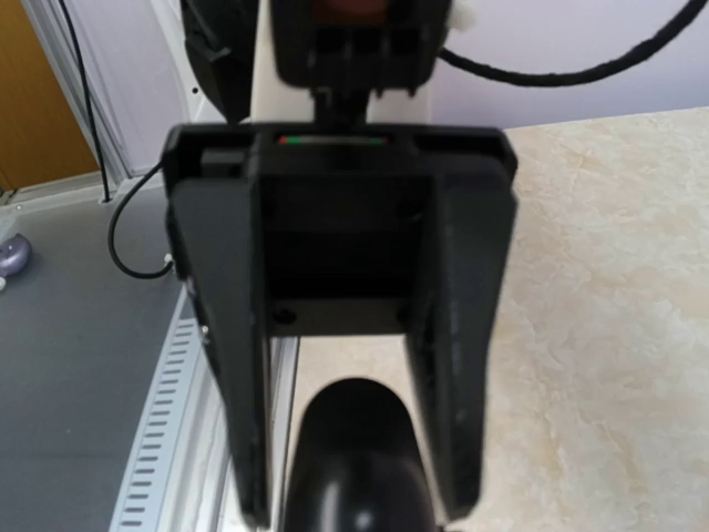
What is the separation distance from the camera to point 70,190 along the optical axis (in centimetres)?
77.6

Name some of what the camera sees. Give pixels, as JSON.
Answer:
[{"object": "case", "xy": [355, 454]}]

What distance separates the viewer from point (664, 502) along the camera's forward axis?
0.313 meters

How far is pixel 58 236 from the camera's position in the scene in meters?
0.692

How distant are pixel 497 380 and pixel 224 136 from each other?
1.048 ft

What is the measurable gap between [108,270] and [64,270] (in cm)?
6.7

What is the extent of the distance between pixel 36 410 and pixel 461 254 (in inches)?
18.89

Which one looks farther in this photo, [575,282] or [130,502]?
[575,282]

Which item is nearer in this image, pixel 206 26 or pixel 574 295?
pixel 206 26

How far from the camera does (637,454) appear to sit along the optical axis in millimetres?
341

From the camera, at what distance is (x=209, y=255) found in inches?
4.95

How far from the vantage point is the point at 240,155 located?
0.153 meters

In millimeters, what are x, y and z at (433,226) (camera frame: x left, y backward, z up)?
(-21, -141, 10)

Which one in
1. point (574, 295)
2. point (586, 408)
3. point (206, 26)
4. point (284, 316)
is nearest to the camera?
point (284, 316)

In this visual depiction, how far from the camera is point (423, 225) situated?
0.152m

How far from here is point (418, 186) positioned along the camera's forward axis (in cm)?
14.3

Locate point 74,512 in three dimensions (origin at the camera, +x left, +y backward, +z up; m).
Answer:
(0.209, -0.385, -0.187)

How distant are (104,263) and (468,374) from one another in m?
0.591
